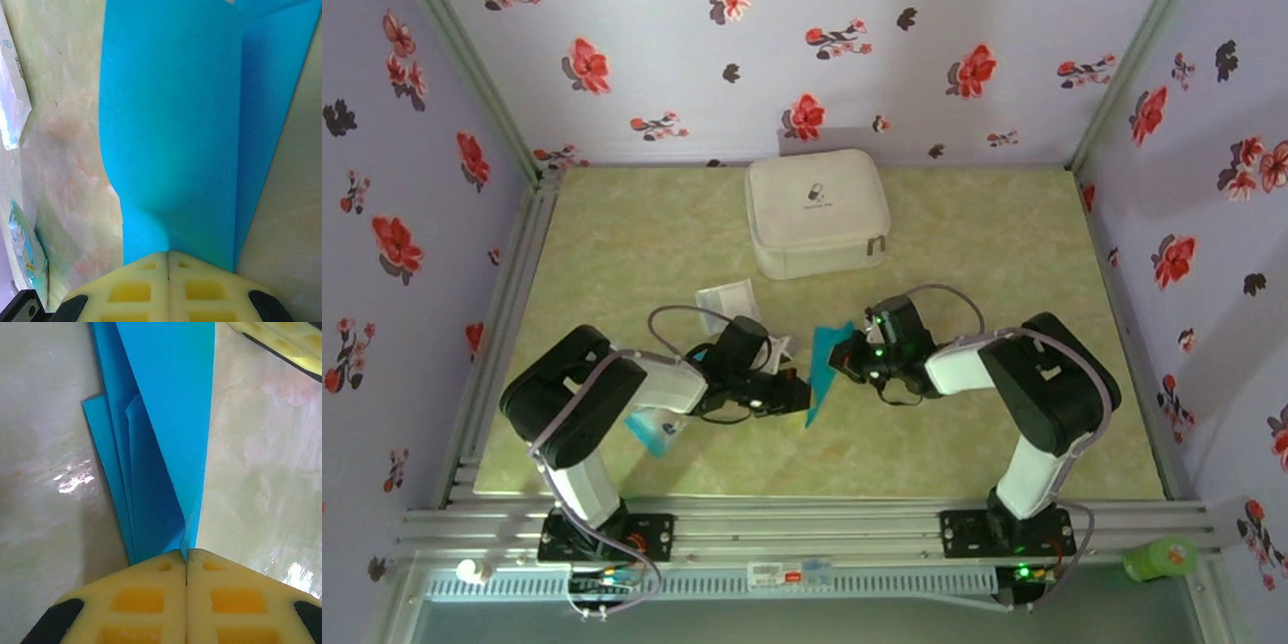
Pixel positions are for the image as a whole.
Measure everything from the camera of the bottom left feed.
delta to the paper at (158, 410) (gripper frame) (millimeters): 7 to the left / 40 up / 5 forward
